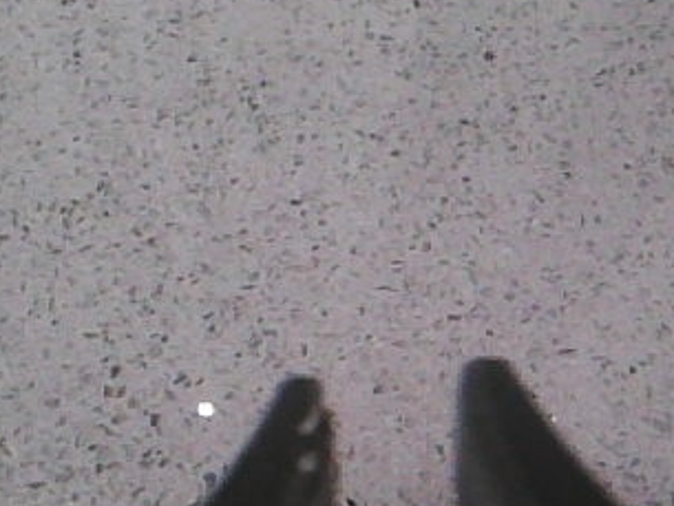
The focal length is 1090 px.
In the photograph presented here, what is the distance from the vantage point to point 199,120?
0.28 metres

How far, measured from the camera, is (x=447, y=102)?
0.29 meters

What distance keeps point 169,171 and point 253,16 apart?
5.5 cm

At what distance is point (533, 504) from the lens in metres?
0.10

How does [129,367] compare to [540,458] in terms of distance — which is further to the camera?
[129,367]

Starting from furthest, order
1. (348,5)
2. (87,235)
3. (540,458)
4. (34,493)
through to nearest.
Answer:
(348,5)
(87,235)
(34,493)
(540,458)

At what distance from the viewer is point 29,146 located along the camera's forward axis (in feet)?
0.91

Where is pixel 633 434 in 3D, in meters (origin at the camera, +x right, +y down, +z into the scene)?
(0.068, 0.041, 0.253)

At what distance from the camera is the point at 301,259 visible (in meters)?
0.27

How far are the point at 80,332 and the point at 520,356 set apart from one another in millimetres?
103

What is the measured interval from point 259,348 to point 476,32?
0.11m

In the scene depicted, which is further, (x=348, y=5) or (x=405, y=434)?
(x=348, y=5)

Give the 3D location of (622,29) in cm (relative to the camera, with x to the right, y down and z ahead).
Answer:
(8.2, -6.4, 30.6)

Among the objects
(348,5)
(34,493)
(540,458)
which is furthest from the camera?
(348,5)

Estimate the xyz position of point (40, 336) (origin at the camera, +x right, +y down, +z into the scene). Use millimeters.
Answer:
(-67, 19, 255)

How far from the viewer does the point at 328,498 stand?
20.7cm

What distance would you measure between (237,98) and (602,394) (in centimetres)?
11.9

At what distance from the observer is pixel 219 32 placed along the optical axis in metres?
0.30

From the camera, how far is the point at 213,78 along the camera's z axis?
0.951 ft

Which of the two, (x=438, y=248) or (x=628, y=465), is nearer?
(x=628, y=465)

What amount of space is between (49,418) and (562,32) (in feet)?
0.56

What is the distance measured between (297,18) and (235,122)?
39 mm

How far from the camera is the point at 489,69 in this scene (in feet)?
0.97
